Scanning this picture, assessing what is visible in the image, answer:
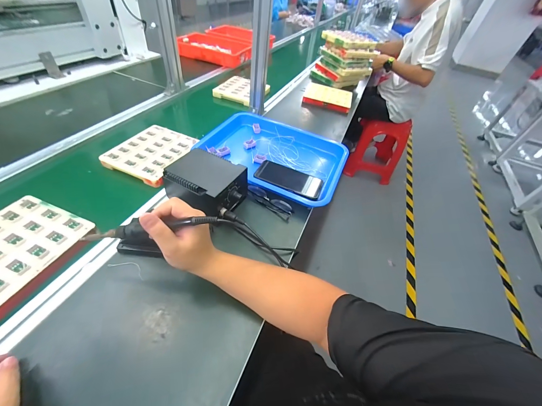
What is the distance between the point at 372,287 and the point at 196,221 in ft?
4.52

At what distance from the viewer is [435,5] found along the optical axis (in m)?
1.07

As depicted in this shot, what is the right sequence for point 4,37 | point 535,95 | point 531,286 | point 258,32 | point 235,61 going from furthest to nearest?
point 535,95 → point 531,286 → point 235,61 → point 4,37 → point 258,32

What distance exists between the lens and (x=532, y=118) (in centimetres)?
182.6

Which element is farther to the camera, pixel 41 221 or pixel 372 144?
pixel 372 144

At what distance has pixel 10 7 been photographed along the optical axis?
0.78m

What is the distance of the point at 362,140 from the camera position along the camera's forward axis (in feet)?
5.68

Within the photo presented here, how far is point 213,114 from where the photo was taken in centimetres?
97.1

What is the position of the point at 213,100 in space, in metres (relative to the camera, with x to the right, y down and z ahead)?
(-0.234, -0.417, 0.949)

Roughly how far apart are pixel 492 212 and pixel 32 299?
271.3 cm

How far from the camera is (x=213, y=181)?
469mm

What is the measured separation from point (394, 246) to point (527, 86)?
1.88 meters

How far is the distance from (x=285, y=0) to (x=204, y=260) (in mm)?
2707

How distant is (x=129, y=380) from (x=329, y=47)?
1313 millimetres

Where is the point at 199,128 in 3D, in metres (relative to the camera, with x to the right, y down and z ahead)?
(-0.307, -0.320, 0.995)

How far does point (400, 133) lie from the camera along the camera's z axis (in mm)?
1568

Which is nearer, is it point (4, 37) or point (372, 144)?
point (4, 37)

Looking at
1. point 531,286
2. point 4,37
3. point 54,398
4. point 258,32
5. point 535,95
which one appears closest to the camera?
point 54,398

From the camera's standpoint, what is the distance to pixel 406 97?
4.453ft

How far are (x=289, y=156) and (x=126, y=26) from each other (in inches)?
37.09

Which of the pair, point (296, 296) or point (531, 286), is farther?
point (531, 286)

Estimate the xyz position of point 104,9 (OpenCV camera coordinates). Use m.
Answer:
(-0.625, -0.726, 0.874)

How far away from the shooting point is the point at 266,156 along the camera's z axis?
66.1 centimetres
